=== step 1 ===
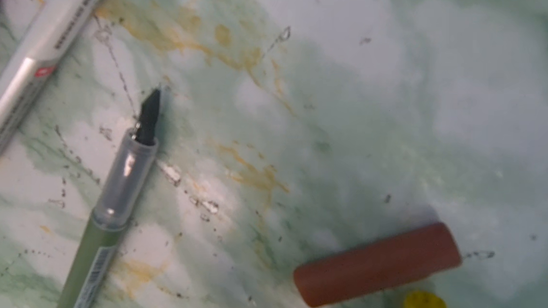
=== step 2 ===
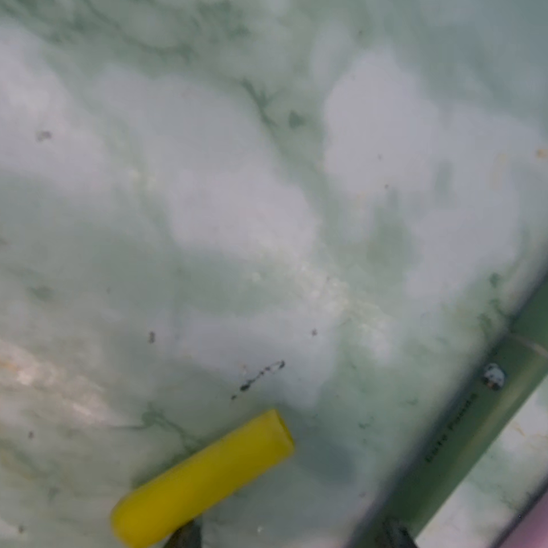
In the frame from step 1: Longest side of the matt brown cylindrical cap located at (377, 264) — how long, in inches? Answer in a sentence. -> I'd say 1.7 in.
